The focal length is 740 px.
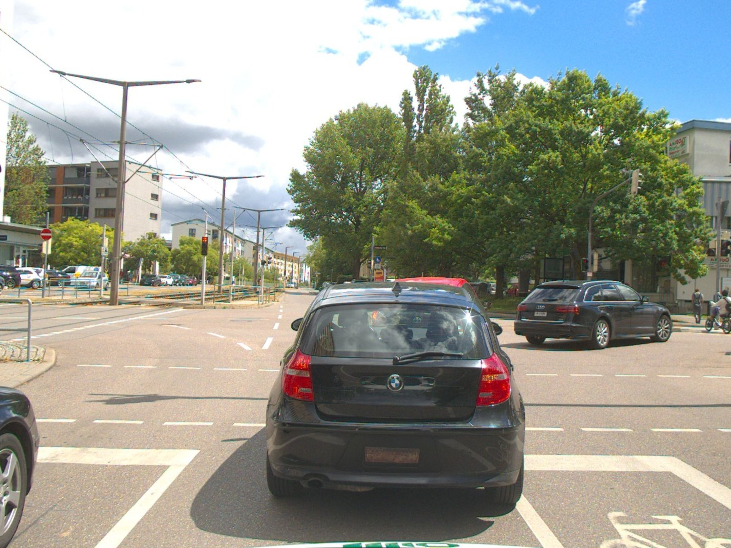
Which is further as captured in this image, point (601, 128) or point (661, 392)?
point (601, 128)

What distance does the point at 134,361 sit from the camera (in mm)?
12122

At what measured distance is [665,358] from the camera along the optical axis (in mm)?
14168

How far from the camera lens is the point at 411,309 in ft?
15.1

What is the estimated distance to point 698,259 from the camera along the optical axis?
3603 cm

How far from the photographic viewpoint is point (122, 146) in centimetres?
3298

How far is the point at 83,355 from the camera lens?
12713 millimetres

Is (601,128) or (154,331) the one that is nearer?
(154,331)

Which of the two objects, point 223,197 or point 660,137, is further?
point 223,197

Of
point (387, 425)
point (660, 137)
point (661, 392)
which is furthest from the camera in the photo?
point (660, 137)

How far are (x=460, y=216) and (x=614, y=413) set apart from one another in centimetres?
3848

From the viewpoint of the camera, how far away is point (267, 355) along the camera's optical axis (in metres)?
13.5

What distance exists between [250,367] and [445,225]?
33.2 metres

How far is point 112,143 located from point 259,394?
87.8 feet

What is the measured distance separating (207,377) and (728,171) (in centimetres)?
4042

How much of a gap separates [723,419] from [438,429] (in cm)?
508

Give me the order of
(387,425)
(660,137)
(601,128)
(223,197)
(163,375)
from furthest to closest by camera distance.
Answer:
(223,197)
(601,128)
(660,137)
(163,375)
(387,425)

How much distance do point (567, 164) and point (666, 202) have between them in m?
5.51

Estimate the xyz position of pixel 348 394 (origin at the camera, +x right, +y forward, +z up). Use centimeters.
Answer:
(-10, 435, -68)

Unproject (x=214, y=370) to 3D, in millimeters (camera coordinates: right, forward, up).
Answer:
(-2330, 11361, -1414)

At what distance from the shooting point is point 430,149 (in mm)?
50192

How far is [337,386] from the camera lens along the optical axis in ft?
14.2

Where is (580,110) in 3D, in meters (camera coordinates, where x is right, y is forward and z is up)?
(13.22, 45.48, 9.63)
